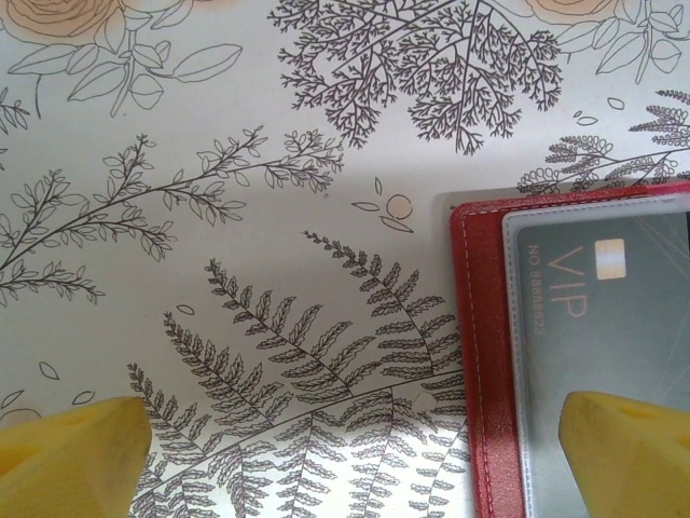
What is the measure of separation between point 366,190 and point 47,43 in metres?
0.098

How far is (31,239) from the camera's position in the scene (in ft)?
0.386

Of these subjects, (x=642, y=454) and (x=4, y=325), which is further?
(x=4, y=325)

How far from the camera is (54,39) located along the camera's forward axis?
11.6 centimetres

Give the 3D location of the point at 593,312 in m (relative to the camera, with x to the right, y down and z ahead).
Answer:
(0.068, 0.015, 0.116)

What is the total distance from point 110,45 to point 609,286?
0.509 ft

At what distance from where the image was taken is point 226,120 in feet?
0.391

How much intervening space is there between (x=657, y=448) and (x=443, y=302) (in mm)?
62

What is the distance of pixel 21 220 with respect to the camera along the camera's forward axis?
117 mm

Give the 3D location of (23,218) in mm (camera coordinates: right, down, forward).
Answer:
(-92, -12, 117)

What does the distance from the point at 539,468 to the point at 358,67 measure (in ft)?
0.421

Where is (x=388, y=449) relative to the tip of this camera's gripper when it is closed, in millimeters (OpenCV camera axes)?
(10, 22, 31)

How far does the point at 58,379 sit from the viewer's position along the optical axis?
0.119 m

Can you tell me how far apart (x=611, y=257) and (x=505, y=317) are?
34 mm

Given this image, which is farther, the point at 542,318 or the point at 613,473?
the point at 542,318

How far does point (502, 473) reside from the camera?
0.394 ft

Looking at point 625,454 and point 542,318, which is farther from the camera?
point 542,318

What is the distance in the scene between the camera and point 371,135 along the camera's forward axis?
121 millimetres

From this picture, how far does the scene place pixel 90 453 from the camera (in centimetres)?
8.2

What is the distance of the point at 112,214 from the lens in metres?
0.119

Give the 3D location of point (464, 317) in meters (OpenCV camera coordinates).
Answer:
(0.033, 0.016, 0.119)

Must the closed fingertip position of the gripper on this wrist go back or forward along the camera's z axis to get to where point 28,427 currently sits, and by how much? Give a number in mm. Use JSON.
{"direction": "back", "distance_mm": 21}

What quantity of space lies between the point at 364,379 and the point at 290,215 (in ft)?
0.172

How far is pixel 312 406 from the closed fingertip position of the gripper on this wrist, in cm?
3.3

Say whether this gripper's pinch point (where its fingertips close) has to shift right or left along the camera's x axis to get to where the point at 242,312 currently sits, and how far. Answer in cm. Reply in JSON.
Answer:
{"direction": "left", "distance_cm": 3.3}
